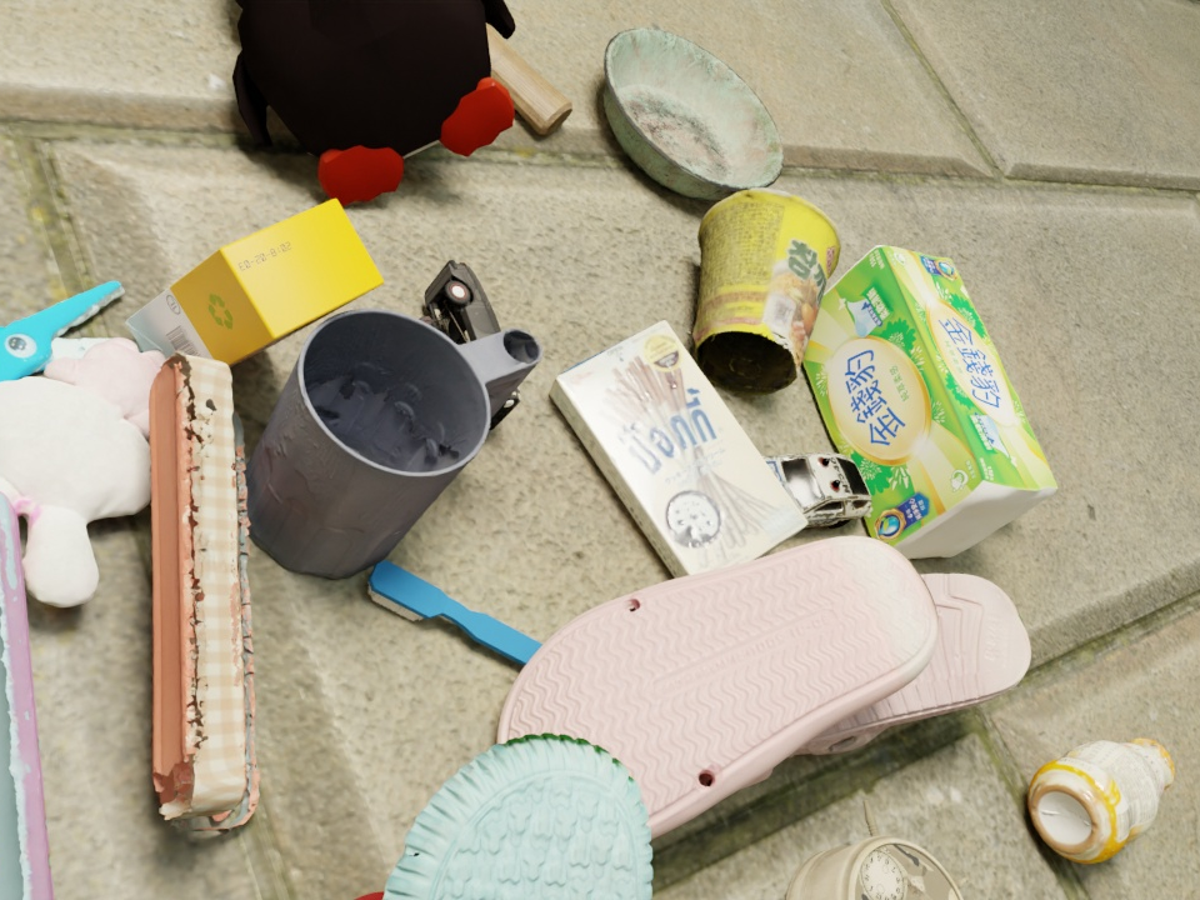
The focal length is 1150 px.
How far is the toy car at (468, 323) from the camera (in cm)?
62.6
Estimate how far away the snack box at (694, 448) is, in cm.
66.2
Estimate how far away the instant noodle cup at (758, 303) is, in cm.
75.5
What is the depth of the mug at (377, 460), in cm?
52.8
